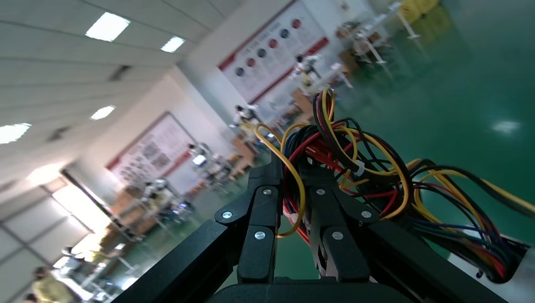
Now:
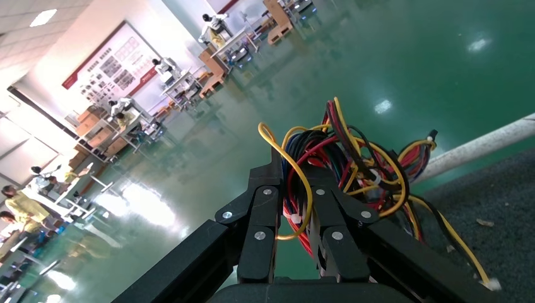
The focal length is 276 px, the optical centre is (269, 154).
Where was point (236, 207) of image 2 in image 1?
on the gripper
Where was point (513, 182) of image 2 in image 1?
out of view
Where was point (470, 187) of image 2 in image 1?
out of view
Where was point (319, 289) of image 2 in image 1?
on the gripper
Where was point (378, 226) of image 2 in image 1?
on the gripper
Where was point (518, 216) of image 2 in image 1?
out of view
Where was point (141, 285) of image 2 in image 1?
on the gripper
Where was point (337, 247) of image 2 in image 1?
on the gripper
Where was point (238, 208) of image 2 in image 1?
on the gripper
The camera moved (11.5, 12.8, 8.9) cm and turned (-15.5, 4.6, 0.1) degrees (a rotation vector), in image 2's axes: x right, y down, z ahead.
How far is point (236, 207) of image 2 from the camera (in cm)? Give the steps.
Same point in image 1: it moves with the camera, so can't triangulate
Depth ~ 11.0 cm
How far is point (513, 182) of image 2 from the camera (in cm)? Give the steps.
Same point in image 1: out of view, so can't triangulate
Depth ~ 40.6 cm
